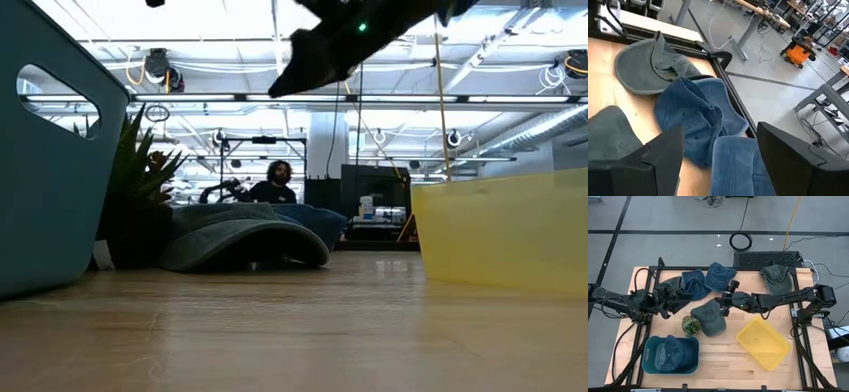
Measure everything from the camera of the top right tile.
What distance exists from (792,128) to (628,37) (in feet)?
7.72

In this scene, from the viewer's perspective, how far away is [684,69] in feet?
1.53

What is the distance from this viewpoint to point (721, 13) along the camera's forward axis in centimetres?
433.5

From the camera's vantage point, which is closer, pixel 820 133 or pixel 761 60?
pixel 820 133

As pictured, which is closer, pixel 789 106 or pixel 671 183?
pixel 671 183

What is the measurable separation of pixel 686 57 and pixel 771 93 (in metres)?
2.46

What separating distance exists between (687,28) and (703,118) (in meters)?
2.72

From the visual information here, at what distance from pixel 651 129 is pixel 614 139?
0.08 m

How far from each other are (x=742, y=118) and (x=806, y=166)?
1.271 feet

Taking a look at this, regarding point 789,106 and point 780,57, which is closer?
point 789,106

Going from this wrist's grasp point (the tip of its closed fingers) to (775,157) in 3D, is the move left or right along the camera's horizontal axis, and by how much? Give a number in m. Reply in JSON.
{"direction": "right", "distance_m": 0.026}

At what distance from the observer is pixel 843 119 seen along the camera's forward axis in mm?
2545

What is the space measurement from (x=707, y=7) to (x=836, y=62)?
4546mm

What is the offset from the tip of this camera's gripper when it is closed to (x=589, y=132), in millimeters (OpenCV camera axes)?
(-173, 26, 109)

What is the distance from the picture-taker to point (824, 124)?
2878 mm

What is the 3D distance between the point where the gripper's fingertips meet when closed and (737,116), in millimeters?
348

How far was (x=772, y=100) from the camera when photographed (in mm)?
2655

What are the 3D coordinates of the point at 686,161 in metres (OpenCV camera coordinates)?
(-0.061, 0.120, 0.326)

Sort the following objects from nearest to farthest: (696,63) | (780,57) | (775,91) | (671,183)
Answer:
(671,183)
(696,63)
(775,91)
(780,57)

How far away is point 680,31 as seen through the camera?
65.0 centimetres

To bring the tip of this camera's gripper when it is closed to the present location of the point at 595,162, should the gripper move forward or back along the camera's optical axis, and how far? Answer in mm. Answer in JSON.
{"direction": "forward", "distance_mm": 101}

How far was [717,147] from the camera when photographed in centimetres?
30.9

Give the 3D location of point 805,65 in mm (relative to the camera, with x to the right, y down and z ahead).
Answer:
(2312, -868, 4921)

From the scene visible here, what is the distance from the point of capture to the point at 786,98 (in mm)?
2933

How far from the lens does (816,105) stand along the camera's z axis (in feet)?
8.73

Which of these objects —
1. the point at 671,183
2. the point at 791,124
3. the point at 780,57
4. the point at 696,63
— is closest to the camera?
the point at 671,183

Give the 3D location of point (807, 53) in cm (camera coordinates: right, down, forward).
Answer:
(205.2, -104.2, 426.2)
